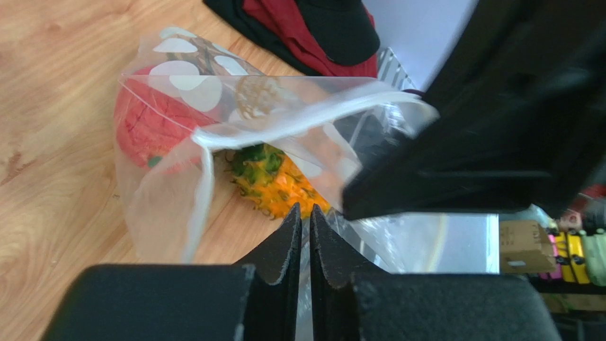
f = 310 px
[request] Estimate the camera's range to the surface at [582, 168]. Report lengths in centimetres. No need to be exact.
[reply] The distance from the camera to the surface at [582, 168] is 11 centimeters.
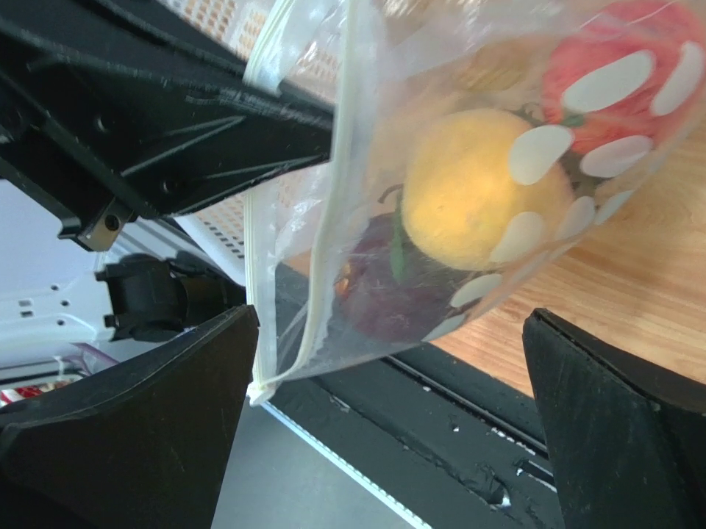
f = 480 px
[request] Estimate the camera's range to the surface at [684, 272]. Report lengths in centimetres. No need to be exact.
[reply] The distance from the camera to the surface at [684, 272] is 32 centimeters.
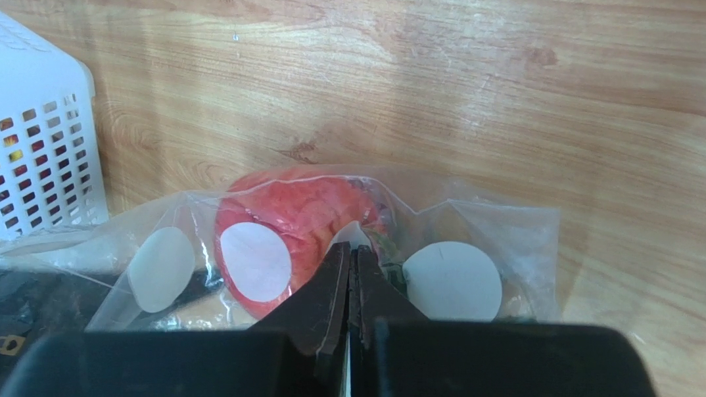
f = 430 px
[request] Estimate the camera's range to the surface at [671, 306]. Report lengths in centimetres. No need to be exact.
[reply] The distance from the camera to the surface at [671, 306] is 14 centimeters.
